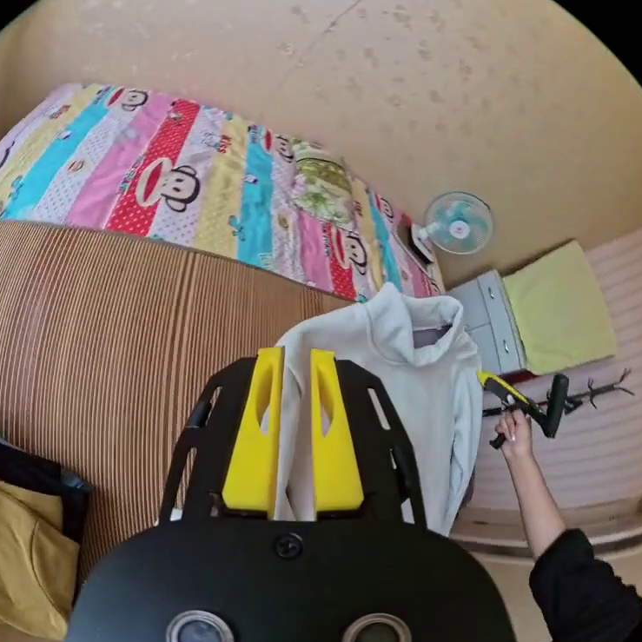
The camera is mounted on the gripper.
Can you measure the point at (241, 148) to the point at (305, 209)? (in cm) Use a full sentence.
The real-world distance between the point at (241, 148) and the point at (305, 209) is approximately 29.7 centimetres.
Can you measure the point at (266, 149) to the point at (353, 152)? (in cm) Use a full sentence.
The real-world distance between the point at (266, 149) and the point at (353, 152) is approximately 39.7 centimetres.
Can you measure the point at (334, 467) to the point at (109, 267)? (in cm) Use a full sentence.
The real-world distance between the point at (334, 467) and the point at (109, 267) is approximately 48.9 centimetres.
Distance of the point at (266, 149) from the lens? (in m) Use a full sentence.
From the viewpoint of this photo, the point at (266, 149) is 0.735 metres away.
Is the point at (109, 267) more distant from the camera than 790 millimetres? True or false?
False
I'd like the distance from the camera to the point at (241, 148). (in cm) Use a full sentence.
The estimated depth of the point at (241, 148) from the camera is 66.0 centimetres.
